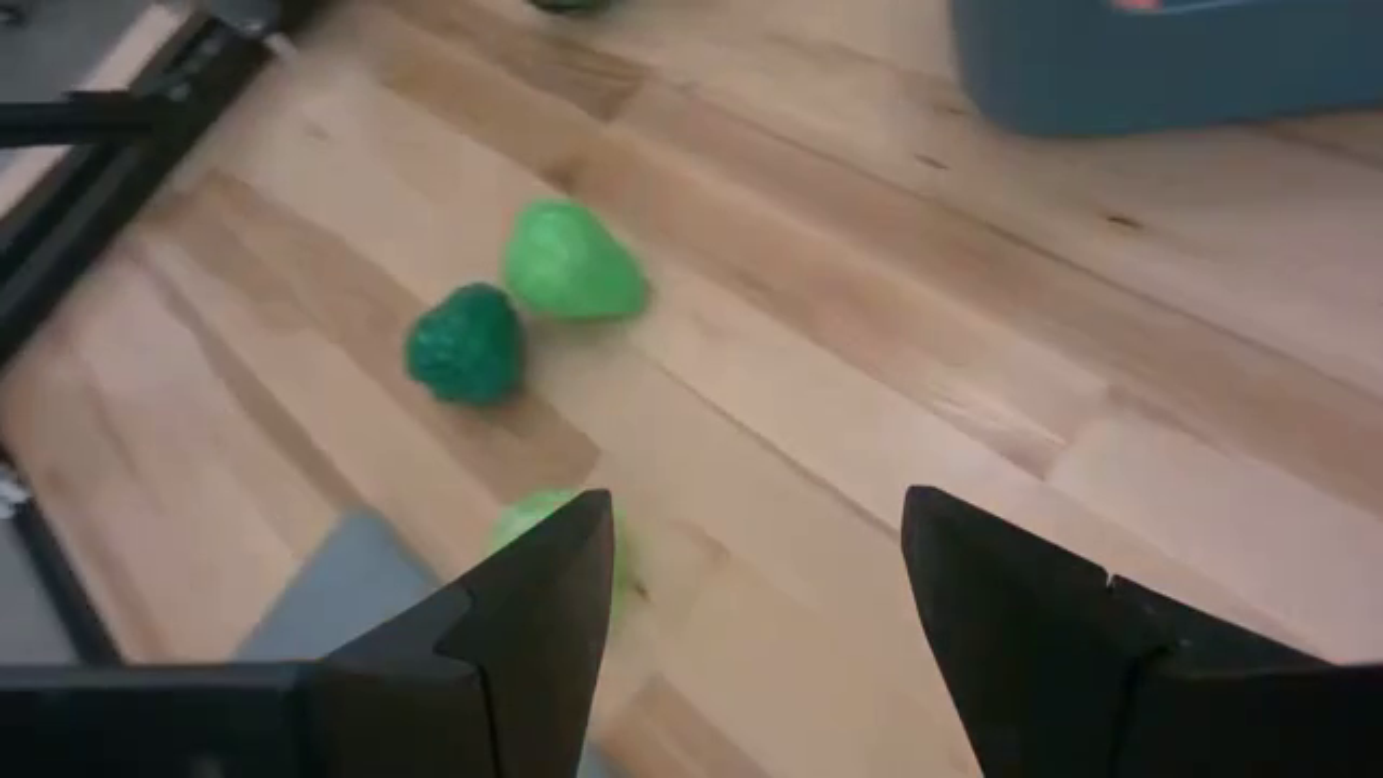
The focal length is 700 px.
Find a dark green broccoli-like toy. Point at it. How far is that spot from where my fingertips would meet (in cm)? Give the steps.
Where the fingertips would meet: at (761, 512), depth ≈ 10.9 cm
Dark green broccoli-like toy: at (463, 349), depth ≈ 29.6 cm
Ahead = object depth - fingertip depth = 29.6 - 10.9 = 18.7 cm
Right of the fingertips ≈ -10.8 cm
Down from the fingertips ≈ -3.7 cm
Straight-line distance = √(ahead² + right² + down²) = √(18.7² + (-10.8)² + (-3.7)²) = 21.9 cm
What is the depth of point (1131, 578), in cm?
22.6
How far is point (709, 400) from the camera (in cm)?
29.4
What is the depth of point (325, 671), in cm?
3.8
